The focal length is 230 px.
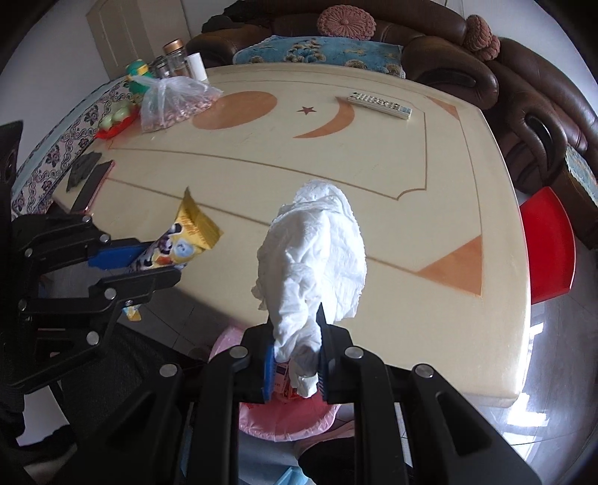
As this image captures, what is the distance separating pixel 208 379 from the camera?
2.43 inches

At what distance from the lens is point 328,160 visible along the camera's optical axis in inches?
12.99

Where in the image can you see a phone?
(93,183)

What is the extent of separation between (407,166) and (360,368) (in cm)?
34.1

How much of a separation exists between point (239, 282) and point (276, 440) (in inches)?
12.20

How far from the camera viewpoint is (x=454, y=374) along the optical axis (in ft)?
0.59

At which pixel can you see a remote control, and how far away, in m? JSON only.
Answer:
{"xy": [379, 105], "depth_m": 0.384}

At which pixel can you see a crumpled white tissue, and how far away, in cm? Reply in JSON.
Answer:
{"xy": [318, 261], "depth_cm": 10.2}

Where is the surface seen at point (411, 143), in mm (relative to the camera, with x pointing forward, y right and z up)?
(345, 209, 197)

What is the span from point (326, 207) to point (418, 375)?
0.09 meters

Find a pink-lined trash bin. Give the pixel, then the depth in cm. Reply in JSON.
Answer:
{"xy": [288, 422], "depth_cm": 36.3}

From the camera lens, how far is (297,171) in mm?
322

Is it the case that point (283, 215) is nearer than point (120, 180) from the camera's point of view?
Yes

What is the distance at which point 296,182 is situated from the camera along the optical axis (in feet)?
1.02

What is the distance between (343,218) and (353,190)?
0.648 ft

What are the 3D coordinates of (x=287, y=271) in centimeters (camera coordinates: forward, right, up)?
(9.4, -0.3, -0.8)

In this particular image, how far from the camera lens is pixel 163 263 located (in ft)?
0.38

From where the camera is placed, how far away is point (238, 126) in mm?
401

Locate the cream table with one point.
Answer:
(336, 179)

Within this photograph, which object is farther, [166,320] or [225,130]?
[166,320]

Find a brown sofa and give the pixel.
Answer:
[523,86]

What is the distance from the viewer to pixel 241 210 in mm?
296
